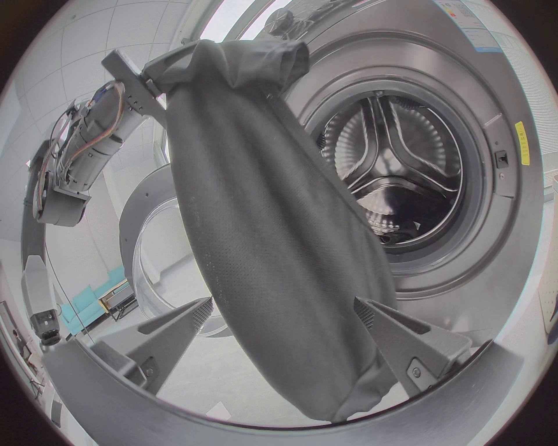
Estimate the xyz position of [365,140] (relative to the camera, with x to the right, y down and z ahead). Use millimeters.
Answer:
(266, -255, 389)

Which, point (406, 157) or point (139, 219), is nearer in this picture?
point (139, 219)

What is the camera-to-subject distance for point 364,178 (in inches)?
17.72

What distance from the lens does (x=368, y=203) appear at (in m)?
0.492

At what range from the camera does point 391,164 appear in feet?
1.211

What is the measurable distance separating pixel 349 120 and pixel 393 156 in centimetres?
17.9

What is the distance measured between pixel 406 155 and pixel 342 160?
0.210 metres

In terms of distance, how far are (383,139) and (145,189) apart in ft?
2.058

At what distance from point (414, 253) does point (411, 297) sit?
9.5cm

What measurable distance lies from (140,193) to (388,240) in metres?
0.555

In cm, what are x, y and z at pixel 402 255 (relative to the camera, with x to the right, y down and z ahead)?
(24.6, 6.5, 24.7)

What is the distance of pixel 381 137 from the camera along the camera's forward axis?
0.352 metres

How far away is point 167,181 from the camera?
0.873 feet

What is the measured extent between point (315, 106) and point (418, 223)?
410 millimetres

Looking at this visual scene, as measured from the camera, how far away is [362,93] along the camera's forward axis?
14.8 cm

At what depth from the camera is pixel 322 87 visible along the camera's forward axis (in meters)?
0.179

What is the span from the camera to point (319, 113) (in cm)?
19.9

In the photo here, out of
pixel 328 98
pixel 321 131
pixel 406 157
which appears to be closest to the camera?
pixel 328 98

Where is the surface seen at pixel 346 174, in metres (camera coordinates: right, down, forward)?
(0.239, -0.173, 0.494)

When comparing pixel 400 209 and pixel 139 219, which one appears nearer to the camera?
pixel 139 219

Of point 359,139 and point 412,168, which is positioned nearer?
point 412,168

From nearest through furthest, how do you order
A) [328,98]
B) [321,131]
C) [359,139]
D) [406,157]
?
[328,98], [321,131], [406,157], [359,139]

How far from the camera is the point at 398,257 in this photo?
0.813 ft
